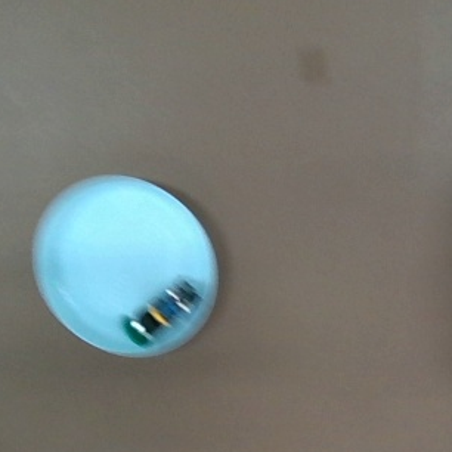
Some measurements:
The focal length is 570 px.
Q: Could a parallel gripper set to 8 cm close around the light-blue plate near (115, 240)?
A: Nope
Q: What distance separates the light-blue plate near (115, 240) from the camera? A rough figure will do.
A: 0.60 m
